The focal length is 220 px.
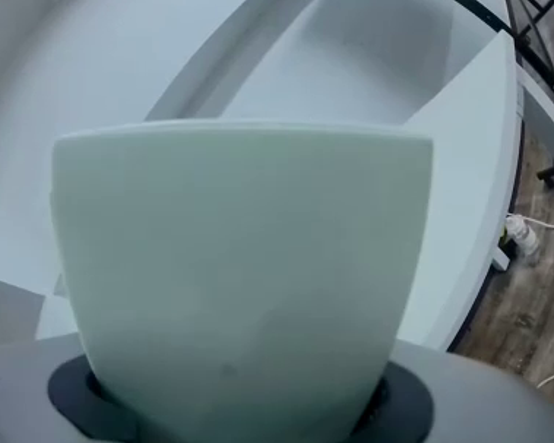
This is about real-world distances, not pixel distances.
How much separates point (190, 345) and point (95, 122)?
109.6 cm

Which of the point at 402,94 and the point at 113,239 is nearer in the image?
the point at 113,239

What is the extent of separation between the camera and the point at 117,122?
70.4 cm

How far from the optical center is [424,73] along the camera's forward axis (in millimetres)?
778

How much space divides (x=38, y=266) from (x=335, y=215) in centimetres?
114.9

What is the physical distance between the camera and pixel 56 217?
0.032m

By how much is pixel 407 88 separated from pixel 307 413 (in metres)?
1.071

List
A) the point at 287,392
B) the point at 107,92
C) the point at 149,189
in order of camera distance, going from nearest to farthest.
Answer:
the point at 149,189 → the point at 287,392 → the point at 107,92

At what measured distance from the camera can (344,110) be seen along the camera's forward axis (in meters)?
0.758

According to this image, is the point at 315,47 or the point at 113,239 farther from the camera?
the point at 315,47

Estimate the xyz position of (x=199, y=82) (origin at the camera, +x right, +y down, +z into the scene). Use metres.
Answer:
(-0.277, -0.524, 0.706)

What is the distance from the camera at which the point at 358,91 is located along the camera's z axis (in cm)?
77.4

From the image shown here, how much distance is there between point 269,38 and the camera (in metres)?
0.751

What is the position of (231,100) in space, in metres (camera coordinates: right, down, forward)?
(-0.156, -0.445, 0.729)

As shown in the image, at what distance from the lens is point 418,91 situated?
0.772 metres

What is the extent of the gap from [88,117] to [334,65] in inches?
42.54

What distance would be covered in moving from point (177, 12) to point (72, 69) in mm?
630

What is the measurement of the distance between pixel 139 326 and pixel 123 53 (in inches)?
49.36

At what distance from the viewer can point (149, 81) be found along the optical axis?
0.711m

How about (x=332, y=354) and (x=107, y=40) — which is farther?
(x=107, y=40)

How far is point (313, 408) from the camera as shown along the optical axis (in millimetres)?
58

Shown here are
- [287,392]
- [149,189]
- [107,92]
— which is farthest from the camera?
[107,92]

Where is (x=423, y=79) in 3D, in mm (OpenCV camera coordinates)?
(643, -587, 776)
